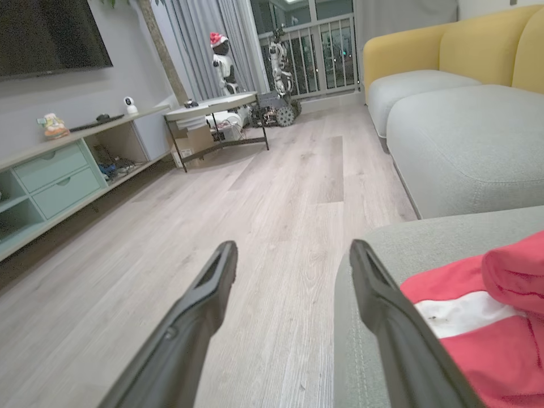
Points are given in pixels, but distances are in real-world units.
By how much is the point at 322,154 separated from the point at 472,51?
110.6cm

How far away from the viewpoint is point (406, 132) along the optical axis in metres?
1.09

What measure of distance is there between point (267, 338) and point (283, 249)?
0.40 m

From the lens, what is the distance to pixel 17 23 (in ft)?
5.56

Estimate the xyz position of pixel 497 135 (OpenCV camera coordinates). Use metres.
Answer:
(0.614, -0.186, 0.725)

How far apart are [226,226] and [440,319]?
3.898 ft

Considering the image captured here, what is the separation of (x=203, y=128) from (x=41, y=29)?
1187 mm

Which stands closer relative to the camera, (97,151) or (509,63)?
(509,63)

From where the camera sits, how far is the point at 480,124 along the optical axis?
2.687 feet

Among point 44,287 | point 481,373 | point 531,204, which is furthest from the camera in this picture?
point 44,287

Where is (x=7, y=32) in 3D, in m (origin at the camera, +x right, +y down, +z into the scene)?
(-1.514, -0.986, 1.642)

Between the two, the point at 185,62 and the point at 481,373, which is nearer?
the point at 481,373

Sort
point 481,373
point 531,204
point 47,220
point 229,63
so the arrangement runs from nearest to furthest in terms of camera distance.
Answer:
point 481,373
point 531,204
point 47,220
point 229,63

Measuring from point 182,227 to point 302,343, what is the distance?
97.2cm

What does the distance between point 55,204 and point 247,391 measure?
1.50m

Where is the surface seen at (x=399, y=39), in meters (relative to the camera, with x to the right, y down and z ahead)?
(1.081, -1.388, 2.306)

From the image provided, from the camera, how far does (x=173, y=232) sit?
1473mm

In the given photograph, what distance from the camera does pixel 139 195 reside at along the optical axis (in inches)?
83.95

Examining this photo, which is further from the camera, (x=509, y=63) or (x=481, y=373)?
(x=509, y=63)

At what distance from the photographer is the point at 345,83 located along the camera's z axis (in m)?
3.55

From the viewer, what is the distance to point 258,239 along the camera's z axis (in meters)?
1.21

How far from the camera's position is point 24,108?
1760 millimetres

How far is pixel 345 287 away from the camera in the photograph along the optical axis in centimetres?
41.7
